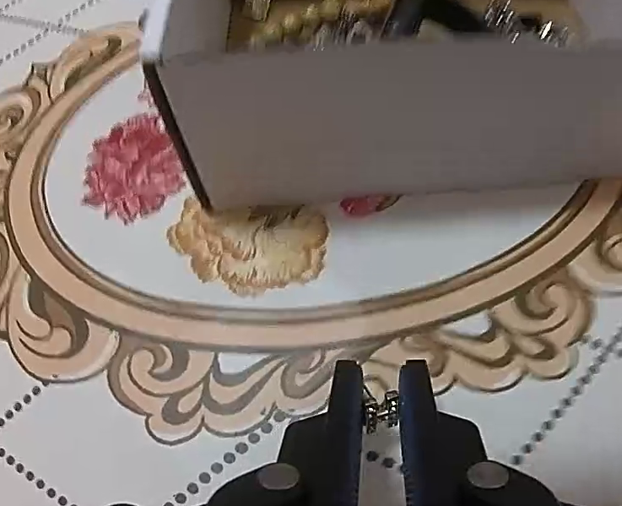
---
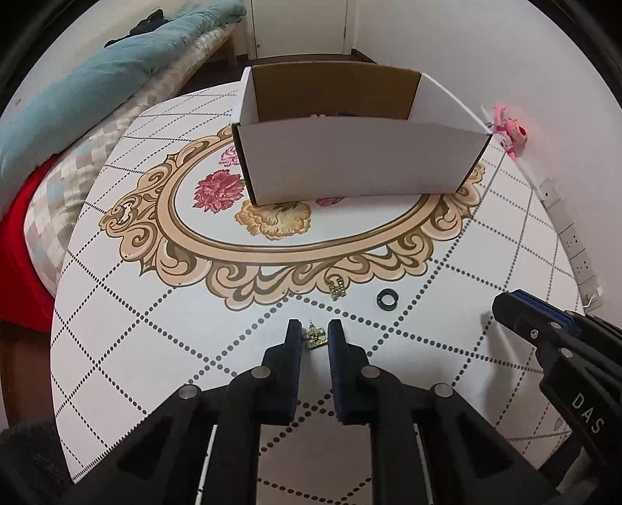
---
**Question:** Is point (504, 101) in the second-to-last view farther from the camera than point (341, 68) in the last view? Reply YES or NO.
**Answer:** NO

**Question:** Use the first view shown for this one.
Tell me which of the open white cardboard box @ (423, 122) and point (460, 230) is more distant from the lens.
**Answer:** Point (460, 230)

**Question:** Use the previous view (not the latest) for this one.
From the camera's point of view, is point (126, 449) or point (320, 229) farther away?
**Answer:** Point (320, 229)

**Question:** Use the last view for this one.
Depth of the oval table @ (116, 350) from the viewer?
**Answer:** 11.6 centimetres

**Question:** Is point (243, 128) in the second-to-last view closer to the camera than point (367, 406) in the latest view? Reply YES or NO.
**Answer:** NO

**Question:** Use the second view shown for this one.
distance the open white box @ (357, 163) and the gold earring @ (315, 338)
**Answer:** 11.1 centimetres

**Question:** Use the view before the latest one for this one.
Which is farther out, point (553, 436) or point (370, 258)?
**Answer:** Point (370, 258)

